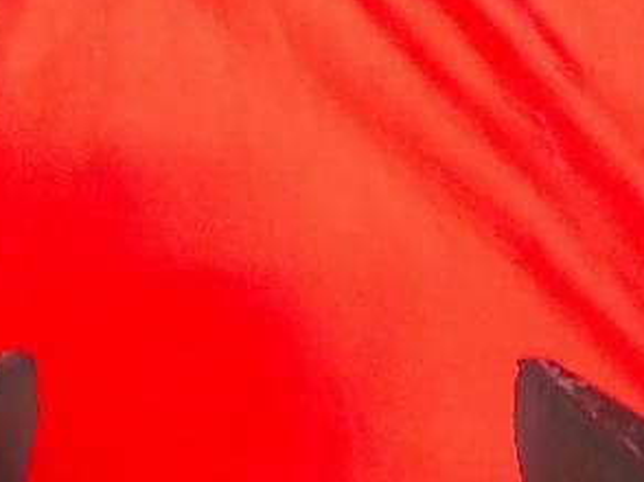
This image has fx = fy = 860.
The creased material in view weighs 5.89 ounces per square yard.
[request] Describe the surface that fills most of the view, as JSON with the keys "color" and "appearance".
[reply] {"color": "red", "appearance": "smooth and fabric-like, with creases"}
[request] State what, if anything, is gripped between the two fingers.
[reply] Nothing is visibly gripped between the fingers, which are spread wide apart.
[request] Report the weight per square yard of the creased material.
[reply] The creased material weighs 5.89 ounces per square yard.
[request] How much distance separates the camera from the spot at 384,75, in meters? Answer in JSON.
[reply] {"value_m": 0.271}
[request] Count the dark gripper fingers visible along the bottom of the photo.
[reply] Two dark gripper fingers are visible.
